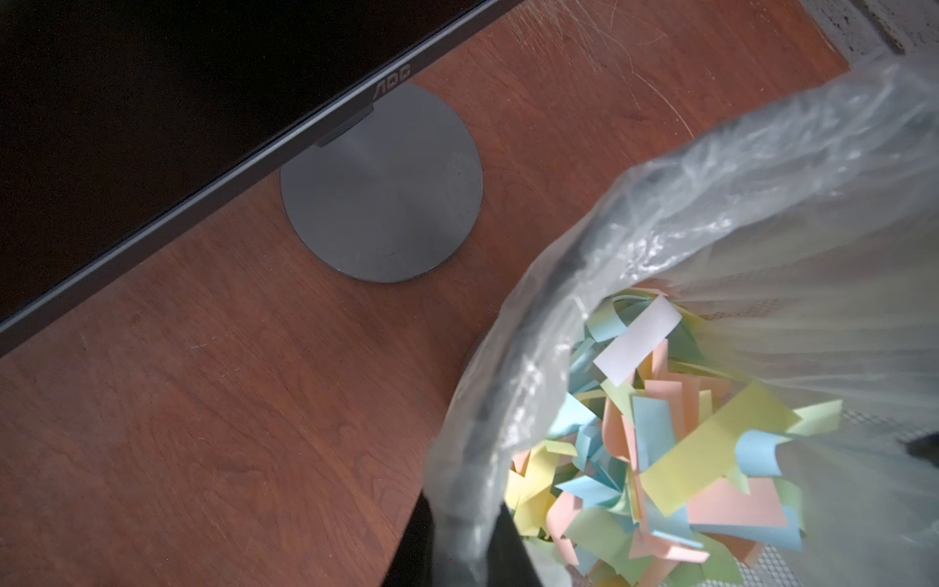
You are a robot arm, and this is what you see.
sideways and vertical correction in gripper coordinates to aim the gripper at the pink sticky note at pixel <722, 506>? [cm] 12.6 cm right, 7.0 cm down
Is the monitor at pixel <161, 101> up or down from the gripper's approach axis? up
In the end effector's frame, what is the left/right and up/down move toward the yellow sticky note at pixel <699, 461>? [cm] 11.4 cm right, 5.1 cm down
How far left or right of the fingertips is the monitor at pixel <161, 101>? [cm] 10.9 cm left
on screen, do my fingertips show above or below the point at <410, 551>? above
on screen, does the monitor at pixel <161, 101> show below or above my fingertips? above
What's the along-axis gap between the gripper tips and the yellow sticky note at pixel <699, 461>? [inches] 1.8 in
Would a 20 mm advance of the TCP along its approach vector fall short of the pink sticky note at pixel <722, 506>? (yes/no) yes
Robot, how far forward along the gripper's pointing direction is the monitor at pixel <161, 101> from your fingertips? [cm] 7.3 cm
